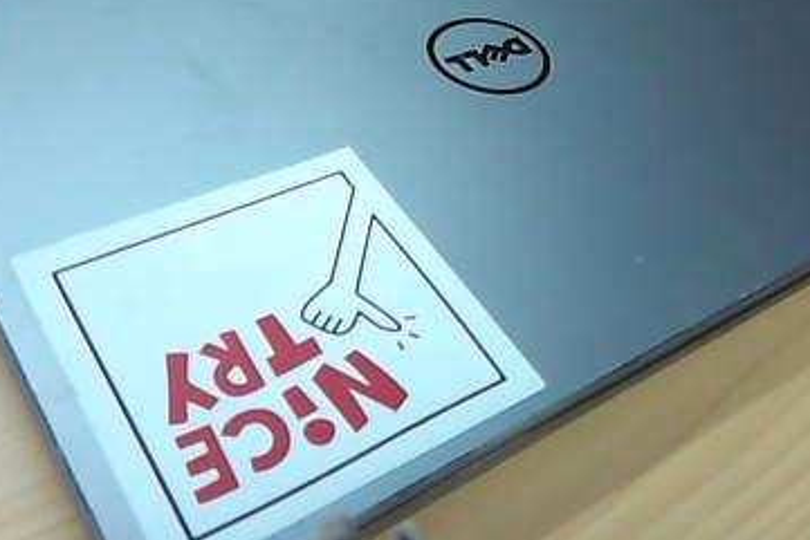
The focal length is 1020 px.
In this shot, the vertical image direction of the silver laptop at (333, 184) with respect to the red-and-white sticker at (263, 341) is up.
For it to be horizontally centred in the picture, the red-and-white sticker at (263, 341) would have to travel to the right.
